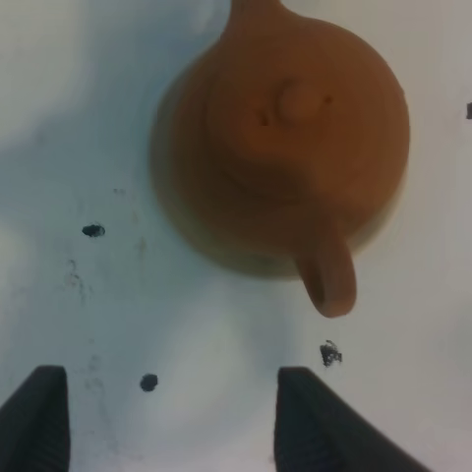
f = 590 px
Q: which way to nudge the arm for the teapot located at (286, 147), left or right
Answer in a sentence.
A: Pretty sure it's right.
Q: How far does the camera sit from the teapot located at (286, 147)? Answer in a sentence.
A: It's roughly 19.6 centimetres from the lens.
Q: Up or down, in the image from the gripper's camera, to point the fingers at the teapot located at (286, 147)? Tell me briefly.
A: Up, toward the teapot located at (286, 147).
